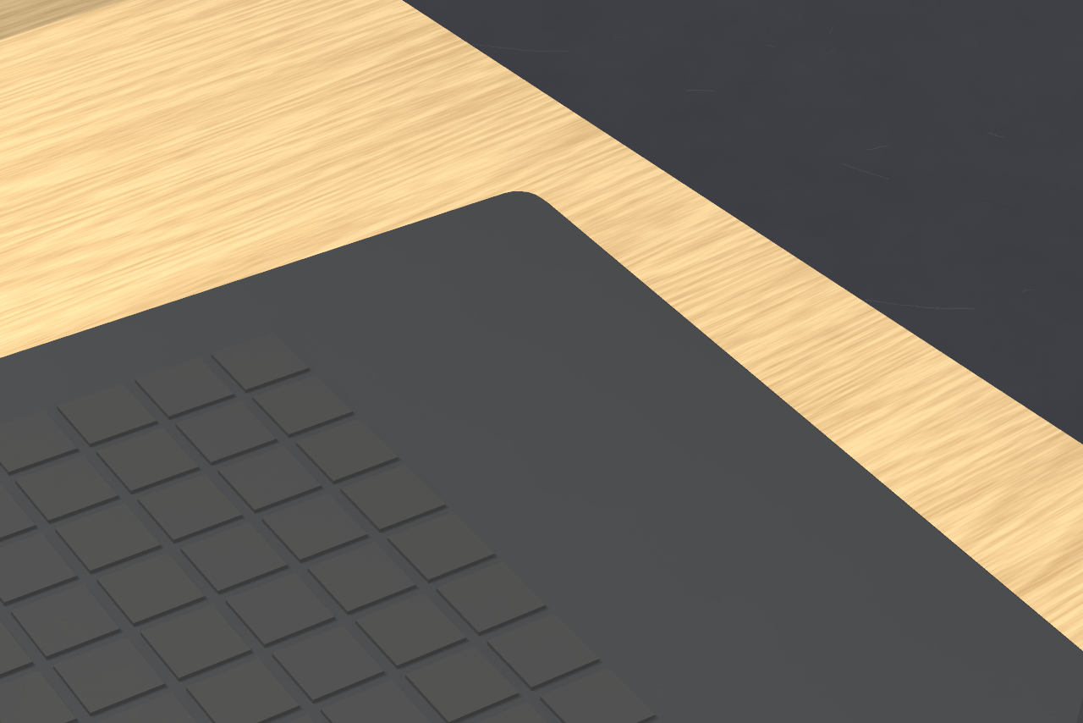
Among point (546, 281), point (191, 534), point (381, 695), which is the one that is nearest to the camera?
point (381, 695)

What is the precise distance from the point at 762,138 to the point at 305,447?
4.432ft

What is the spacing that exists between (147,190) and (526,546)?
18.2cm

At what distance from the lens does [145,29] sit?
2.658ft

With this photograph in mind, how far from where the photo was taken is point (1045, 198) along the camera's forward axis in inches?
75.28

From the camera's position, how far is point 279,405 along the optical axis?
0.647m

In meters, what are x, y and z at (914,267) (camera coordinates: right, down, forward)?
(0.232, -0.059, 1.842)

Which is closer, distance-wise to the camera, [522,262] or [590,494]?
[590,494]

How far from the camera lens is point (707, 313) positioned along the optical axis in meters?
0.708

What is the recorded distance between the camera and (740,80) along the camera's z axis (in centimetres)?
202.2

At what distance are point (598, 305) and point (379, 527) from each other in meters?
0.097

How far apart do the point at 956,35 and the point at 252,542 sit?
153.9cm

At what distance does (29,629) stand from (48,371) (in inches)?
3.48

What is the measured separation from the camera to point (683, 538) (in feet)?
2.021

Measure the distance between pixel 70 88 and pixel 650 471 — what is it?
231 mm

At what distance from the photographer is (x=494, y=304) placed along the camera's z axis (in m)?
0.683

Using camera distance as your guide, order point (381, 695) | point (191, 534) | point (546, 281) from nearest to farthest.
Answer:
1. point (381, 695)
2. point (191, 534)
3. point (546, 281)

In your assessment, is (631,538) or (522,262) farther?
(522,262)

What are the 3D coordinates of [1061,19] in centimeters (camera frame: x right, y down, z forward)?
(37.0, -24.4, 210.8)

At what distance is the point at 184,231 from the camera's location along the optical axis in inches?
28.71

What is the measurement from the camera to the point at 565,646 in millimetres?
585

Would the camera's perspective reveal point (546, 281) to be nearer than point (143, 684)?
No

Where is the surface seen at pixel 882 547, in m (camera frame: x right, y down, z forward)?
(0.071, 0.039, 0.616)
